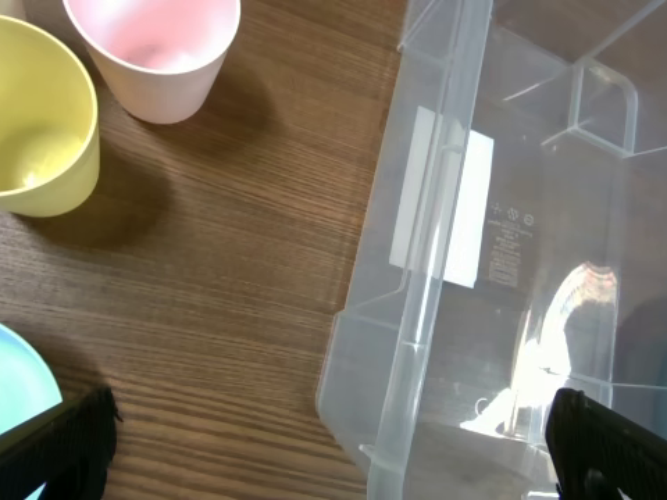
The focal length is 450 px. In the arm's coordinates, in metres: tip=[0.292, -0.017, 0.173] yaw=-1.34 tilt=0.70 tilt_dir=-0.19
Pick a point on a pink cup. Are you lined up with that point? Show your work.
Pink cup: pixel (159, 40)
Where the gripper would land if it went straight down: (230, 356)
Error right in the image ≈ -0.053 m
Error up in the image ≈ 0.190 m
Image right, in the arm's axes = (cos(yaw), sin(yaw)) = (cos(-1.34), sin(-1.34)) = (0.229, -0.973)
Image up, in the arm's axes = (-sin(yaw), cos(yaw)) = (0.973, 0.229)
Move = error right × image right + error up × image up = -0.053 × (0.229, -0.973) + 0.190 × (0.973, 0.229) = (0.173, 0.095) m
Target = tip + move = (0.292, -0.017) + (0.173, 0.095) = (0.465, 0.078) m
Length of the move = √(0.173² + 0.095²) = 0.197 m
Lined up (within 0.02 m)? 0.197 ≥ 0.02, so no
